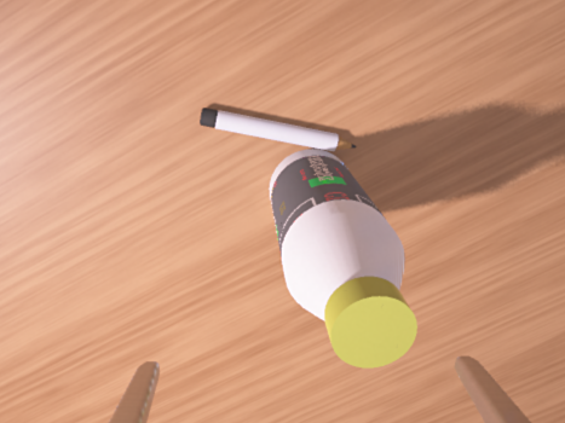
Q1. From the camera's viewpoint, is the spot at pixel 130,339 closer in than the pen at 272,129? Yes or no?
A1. no

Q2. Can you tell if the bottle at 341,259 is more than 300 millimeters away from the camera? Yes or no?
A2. no

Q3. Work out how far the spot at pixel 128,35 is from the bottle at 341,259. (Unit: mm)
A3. approx. 175 millimeters

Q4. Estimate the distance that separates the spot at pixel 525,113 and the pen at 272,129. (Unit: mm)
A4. approx. 158 millimeters

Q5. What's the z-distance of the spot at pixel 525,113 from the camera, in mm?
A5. approx. 285 millimeters

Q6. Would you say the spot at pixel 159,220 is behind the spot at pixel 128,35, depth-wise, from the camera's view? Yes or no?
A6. yes

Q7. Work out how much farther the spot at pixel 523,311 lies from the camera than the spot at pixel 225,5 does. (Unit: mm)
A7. approx. 100 millimeters

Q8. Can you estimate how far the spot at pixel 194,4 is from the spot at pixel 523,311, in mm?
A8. approx. 313 millimeters

